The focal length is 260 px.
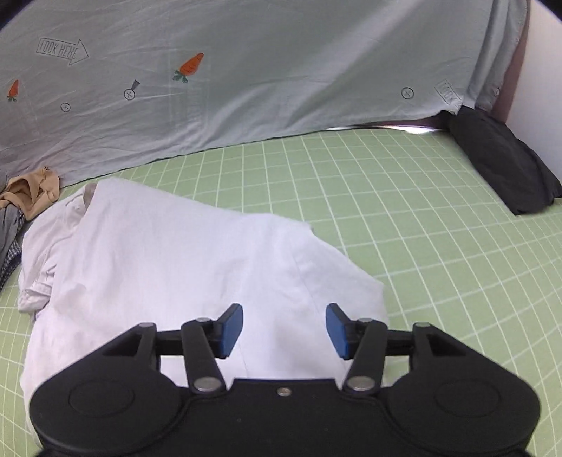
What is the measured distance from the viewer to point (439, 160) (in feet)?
1.39

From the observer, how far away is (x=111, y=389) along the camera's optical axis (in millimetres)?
45

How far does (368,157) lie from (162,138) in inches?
16.43

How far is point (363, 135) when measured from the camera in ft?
1.60

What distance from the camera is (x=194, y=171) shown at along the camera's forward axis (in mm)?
430

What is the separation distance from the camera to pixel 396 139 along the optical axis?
0.48 metres

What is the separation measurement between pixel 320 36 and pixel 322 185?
287mm

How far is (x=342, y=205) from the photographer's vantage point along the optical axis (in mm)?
344

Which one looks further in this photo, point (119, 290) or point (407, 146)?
point (407, 146)

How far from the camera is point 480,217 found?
0.32 metres

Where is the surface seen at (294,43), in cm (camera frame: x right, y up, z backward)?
(1.4, 36.0, -37.0)

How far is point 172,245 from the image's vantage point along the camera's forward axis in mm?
271

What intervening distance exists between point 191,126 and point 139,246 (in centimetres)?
32.0

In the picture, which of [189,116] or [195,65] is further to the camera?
[189,116]

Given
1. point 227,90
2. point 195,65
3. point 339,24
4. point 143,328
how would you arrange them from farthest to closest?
1. point 227,90
2. point 195,65
3. point 339,24
4. point 143,328

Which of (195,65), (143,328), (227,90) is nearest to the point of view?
(143,328)

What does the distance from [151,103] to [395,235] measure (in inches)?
19.74

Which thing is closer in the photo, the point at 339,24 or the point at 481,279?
the point at 481,279

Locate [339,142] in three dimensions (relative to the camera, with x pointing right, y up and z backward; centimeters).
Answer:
(10.0, 19.4, -46.7)

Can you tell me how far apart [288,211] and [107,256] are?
0.24 m

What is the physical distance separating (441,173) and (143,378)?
1.603 feet

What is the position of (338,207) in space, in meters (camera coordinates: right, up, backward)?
(0.068, 0.050, -0.343)

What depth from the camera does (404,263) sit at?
0.900 feet
